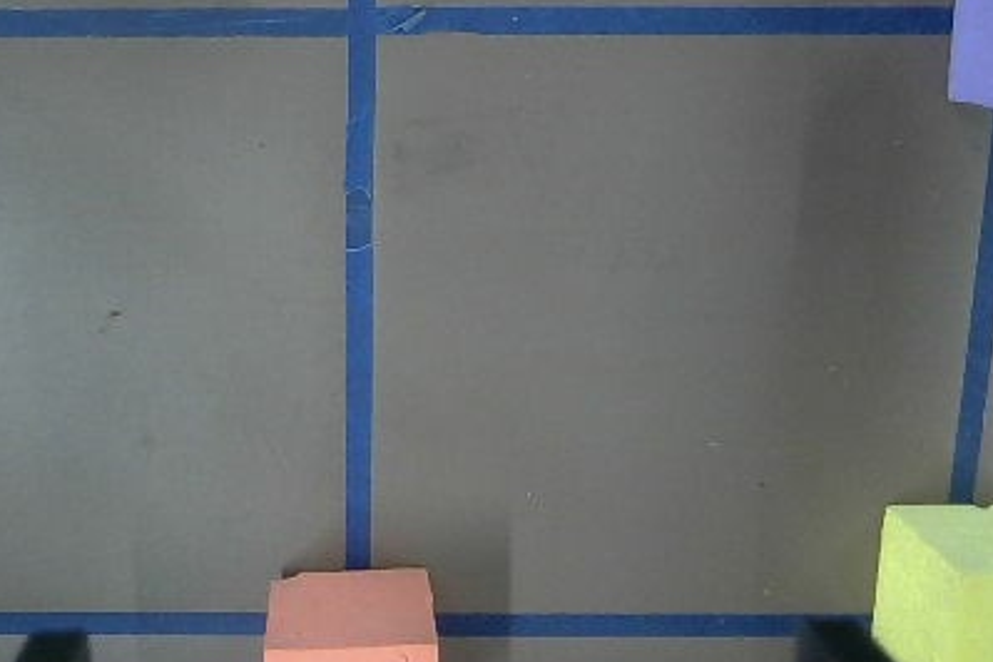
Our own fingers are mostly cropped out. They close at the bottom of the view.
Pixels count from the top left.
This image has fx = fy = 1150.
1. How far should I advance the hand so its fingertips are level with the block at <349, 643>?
23.5 centimeters more.
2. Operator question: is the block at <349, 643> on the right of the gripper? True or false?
false
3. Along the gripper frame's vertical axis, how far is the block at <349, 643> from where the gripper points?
Shift 10.8 centimeters down.
